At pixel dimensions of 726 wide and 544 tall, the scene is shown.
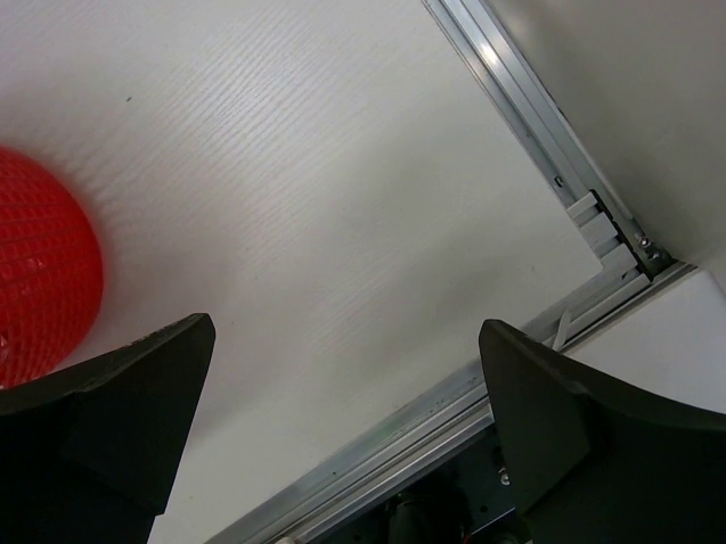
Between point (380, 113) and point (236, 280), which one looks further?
point (236, 280)

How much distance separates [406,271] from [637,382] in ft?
0.65

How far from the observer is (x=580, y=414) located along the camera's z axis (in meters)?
0.08

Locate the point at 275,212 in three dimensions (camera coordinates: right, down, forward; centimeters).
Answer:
(-6.2, -4.2, 31.6)

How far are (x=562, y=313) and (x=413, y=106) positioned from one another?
0.632 ft

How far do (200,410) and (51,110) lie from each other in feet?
0.79

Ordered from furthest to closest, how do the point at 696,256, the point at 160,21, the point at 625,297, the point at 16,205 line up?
the point at 625,297 → the point at 696,256 → the point at 160,21 → the point at 16,205

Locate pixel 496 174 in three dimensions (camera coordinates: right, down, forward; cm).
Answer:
(9.2, -6.7, 30.9)

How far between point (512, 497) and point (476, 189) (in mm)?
253

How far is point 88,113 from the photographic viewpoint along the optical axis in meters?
0.30

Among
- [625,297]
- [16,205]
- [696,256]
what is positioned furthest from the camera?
[625,297]

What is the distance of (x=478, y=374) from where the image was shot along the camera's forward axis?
344mm

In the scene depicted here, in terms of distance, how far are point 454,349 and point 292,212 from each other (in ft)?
0.52

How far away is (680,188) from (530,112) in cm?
11.0

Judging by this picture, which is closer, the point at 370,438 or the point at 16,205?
the point at 16,205

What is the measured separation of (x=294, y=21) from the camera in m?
0.29

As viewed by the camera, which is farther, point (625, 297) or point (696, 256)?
point (625, 297)

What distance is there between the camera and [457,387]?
1.138 feet

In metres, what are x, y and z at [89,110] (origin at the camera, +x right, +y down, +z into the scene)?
(-0.186, -0.110, 0.303)

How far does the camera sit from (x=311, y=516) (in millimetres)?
384

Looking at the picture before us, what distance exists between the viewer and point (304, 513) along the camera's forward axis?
15.19 inches

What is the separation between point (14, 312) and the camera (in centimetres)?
22.9

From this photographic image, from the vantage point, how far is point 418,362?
33.9 cm
